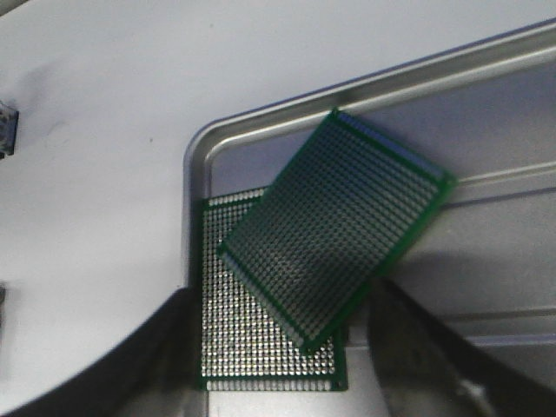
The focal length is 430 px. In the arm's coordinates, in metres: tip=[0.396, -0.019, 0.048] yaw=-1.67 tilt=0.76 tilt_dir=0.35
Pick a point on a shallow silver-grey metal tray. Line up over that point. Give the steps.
Shallow silver-grey metal tray: at (473, 106)
Spot straight below the gripper: (331, 321)
Offset right in the image ~ 0.057 m
Offset up in the image ~ 0.074 m
Image right, in the arm's axes = (cos(yaw), sin(yaw)) = (cos(-1.67), sin(-1.67)) = (-0.099, -0.995)
Image up, in the arm's axes = (-sin(yaw), cos(yaw)) = (0.995, -0.099)
Move = offset right * image right + offset up * image up = 0.057 * (-0.099, -0.995) + 0.074 * (0.995, -0.099) = (0.068, -0.064) m
New position = tip + move = (0.396, -0.019) + (0.068, -0.064) = (0.464, -0.083) m
Distance to move = sqrt(0.068**2 + (-0.064)**2) = 0.093 m
Lined up to begin with (within 0.02 m)? 0.093 >= 0.02, so no
